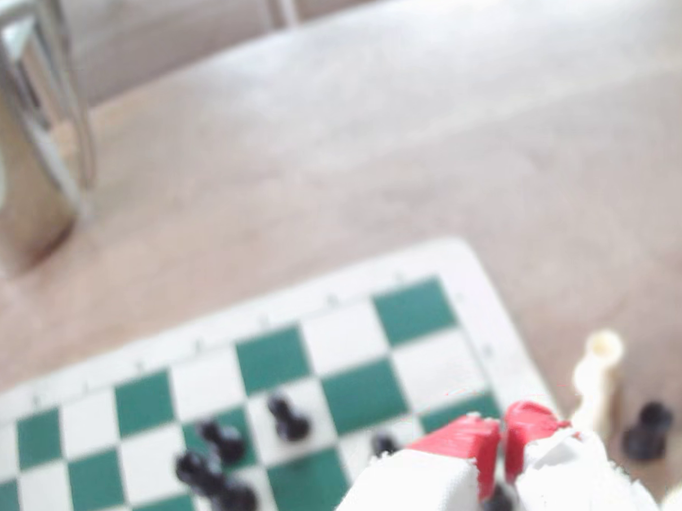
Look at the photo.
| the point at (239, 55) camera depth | 18.2in |
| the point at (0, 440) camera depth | 13.1in |
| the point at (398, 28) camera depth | 17.3in |
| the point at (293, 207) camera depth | 14.6in |
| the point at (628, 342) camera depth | 11.2in |
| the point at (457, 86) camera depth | 15.6in |
